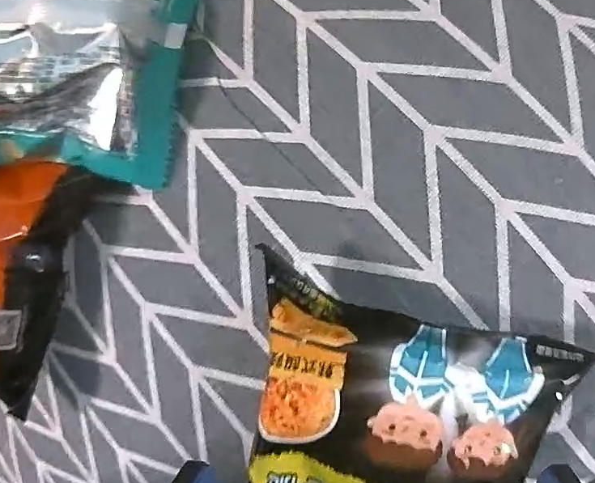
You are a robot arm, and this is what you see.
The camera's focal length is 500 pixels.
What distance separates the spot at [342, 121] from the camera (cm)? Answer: roughly 15.8 centimeters
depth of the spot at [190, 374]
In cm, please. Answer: roughly 18.2 centimeters
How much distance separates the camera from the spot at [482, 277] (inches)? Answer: roughly 5.6 inches
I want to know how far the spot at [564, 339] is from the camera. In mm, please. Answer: roughly 131 millimeters
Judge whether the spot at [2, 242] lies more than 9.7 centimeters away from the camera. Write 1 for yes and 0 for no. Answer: 1
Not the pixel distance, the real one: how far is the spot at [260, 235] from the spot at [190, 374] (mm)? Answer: roughly 60 millimeters
